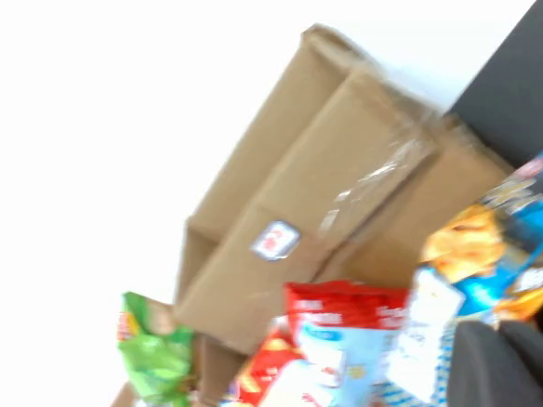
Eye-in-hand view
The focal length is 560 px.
The distance from the camera to the spot at pixel (230,277) is forty-eight centimetres.
Looking at the spot at pixel (147,190) and the blue bag at (503,245), the one further back is the spot at pixel (147,190).
The red bag at (336,348) appears at a camera distance of forty-two centimetres.
Between the spot at pixel (365,235) and the spot at pixel (258,68), the more distant from the lens is the spot at pixel (258,68).
Seen from the camera, the spot at pixel (259,263) lies at a depth of forty-seven centimetres.
Relative to the camera, the spot at pixel (455,8) sits at a depth of fifty-eight centimetres.
The depth of the spot at pixel (429,302) is forty centimetres.
